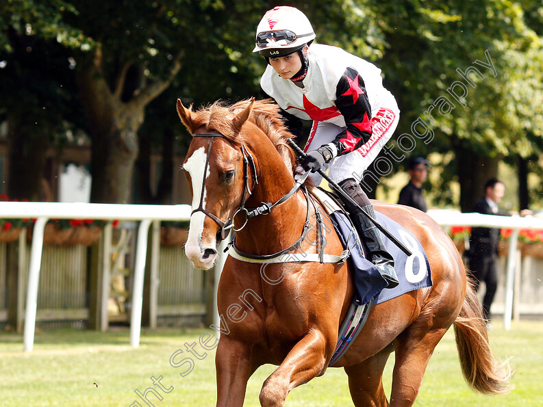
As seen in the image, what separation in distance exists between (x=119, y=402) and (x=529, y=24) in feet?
72.2

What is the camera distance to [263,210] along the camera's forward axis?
6539mm

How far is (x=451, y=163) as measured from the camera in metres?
41.3

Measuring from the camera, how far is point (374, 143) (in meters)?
8.48

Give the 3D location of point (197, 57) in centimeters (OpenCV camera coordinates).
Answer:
(-109, -216, 2167)

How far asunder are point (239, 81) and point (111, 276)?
7036 millimetres

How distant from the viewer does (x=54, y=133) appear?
84.9ft

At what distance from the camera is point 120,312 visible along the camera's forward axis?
17921 mm

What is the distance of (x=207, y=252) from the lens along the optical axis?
18.7 ft

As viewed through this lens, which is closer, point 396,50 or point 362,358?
point 362,358

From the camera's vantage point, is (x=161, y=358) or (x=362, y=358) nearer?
(x=362, y=358)

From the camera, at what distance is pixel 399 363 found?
8477 mm

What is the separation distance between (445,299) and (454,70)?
15395mm

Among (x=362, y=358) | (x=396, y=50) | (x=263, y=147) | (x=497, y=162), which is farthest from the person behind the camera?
(x=497, y=162)

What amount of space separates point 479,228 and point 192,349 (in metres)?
6.23

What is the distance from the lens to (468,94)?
2603cm

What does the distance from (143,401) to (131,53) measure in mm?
11427

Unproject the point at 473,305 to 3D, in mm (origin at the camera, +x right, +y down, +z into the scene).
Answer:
(1352, 683, 9805)

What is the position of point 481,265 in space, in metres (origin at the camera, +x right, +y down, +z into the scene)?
(2.60, 0.77, 18.19)

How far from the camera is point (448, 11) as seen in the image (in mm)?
23532

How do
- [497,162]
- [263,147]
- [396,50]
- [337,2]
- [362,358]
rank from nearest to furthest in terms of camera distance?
[263,147] < [362,358] < [337,2] < [396,50] < [497,162]

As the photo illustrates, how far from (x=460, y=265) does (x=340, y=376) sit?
416cm

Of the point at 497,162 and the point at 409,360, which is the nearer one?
the point at 409,360
